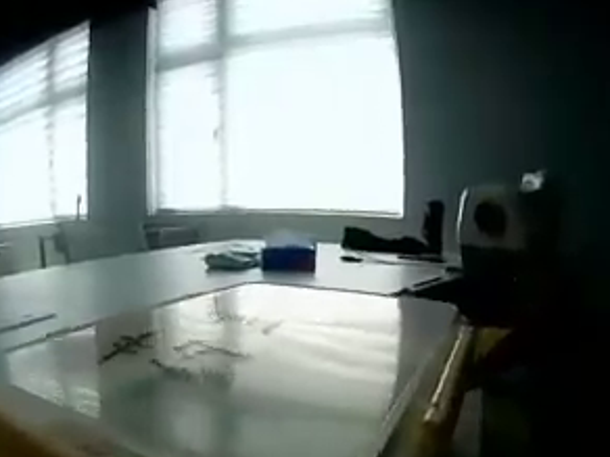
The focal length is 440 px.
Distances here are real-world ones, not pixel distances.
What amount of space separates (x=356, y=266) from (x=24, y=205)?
3.64 metres

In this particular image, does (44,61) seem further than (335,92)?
Yes

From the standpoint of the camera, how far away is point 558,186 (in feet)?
1.00

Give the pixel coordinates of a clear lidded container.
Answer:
(247, 414)

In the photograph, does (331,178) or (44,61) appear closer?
(331,178)

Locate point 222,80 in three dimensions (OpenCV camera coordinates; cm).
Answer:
(-51.0, -101.3, 281.6)

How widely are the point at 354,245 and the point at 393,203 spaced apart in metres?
0.76

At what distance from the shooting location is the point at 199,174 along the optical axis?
289.8 cm

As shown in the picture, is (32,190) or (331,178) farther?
(32,190)

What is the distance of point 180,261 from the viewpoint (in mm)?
1226

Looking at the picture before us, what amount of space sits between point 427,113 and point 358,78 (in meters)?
0.46

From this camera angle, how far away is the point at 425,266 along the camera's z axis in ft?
4.12

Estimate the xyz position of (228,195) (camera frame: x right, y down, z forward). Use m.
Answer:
(-0.483, -0.221, 2.821)

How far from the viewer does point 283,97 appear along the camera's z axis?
266.2 cm

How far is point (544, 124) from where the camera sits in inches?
81.19

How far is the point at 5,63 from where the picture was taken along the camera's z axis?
11.760 feet

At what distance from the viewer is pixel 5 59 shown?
141.18 inches

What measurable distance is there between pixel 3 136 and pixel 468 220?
15.426ft
